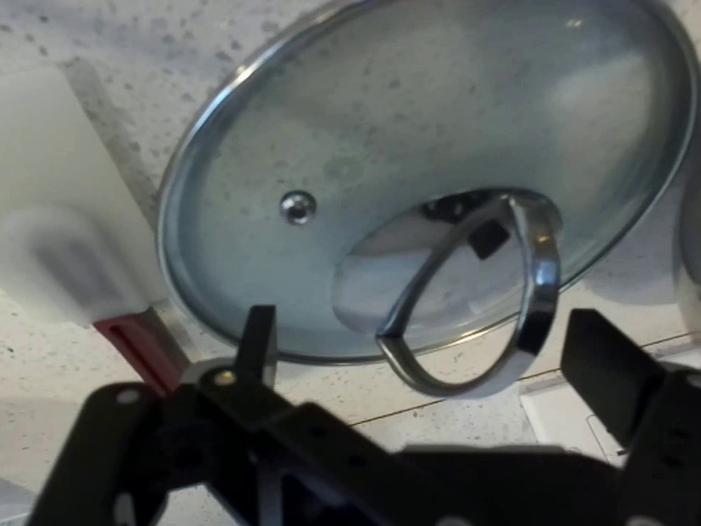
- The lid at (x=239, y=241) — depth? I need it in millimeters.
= 174
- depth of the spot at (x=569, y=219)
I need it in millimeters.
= 207
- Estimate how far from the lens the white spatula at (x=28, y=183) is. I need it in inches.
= 5.3
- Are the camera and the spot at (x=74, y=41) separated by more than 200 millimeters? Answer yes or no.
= no
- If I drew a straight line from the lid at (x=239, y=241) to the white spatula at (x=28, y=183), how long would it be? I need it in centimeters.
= 6.3
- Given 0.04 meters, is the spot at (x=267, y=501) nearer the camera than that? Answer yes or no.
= no
